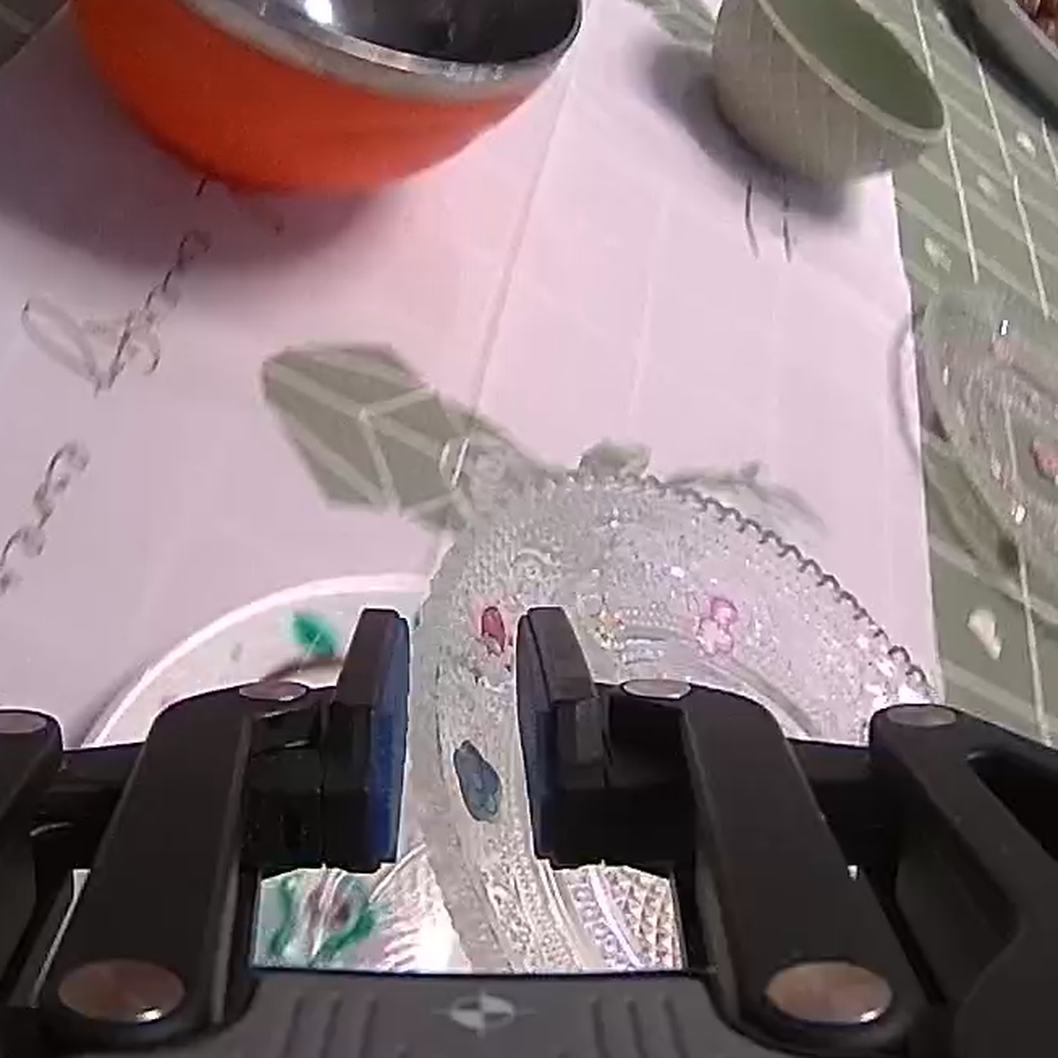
Which side of the photo is the pale green bowl at x=817, y=86 on, left or right? right
Want the pale green bowl at x=817, y=86 closer to the image centre? Push it from which side, right or left? right
